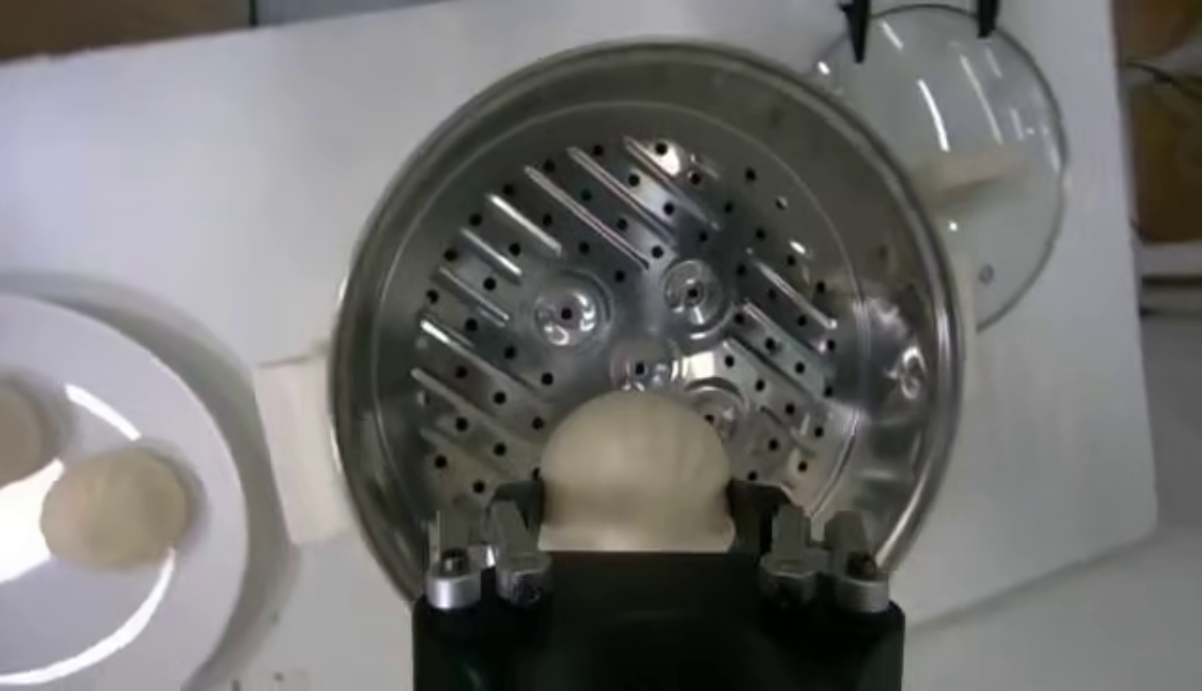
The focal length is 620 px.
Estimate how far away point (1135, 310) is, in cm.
59.3
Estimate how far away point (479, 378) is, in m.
0.319
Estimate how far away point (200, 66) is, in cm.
41.0
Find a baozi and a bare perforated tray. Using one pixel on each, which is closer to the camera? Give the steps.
Baozi: at (633, 470), depth ≈ 22.2 cm
Bare perforated tray: at (566, 245), depth ≈ 32.3 cm
Compare the depths: 22.2 < 32.3
Closer to the camera: baozi
